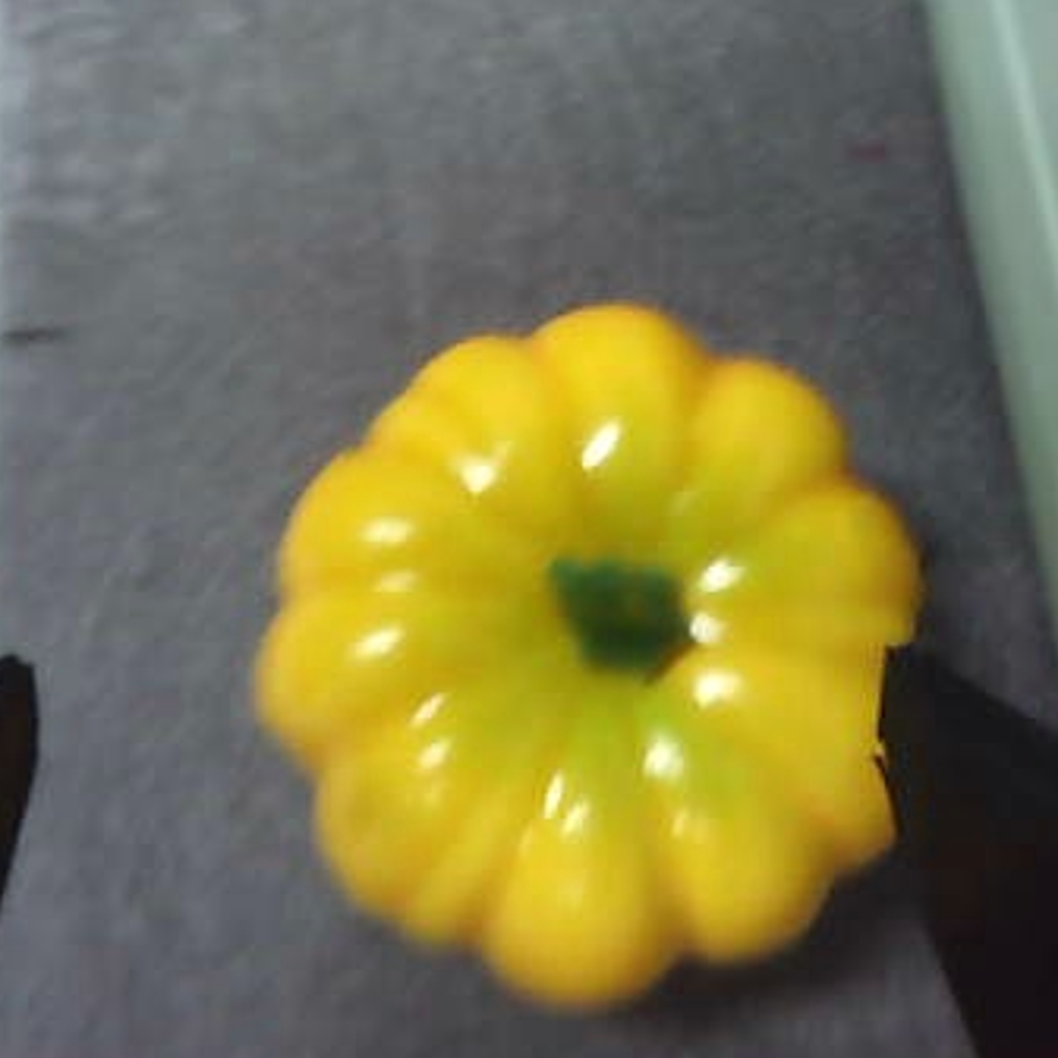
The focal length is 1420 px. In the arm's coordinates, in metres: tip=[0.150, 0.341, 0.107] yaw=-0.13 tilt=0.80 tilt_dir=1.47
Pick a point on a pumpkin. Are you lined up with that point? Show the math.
Pumpkin: pixel (590, 631)
Where the gripper would land if lowered vertically: (470, 759)
Error right in the image ~ 0.013 m
Error up in the image ~ 0.014 m
Image right, in the arm's axes = (cos(yaw), sin(yaw)) = (cos(-0.13), sin(-0.13)) = (0.992, -0.130)
Image up, in the arm's axes = (-sin(yaw), cos(yaw)) = (0.130, 0.992)
Move = error right * image right + error up * image up = 0.013 * (0.992, -0.130) + 0.014 * (0.130, 0.992) = (0.015, 0.012) m
New position = tip + move = (0.150, 0.341) + (0.015, 0.012) = (0.165, 0.353) m
Length of the move = sqrt(0.015**2 + 0.012**2) = 0.019 m
Lined up (within 0.02 m)? 0.019 < 0.02, so yes
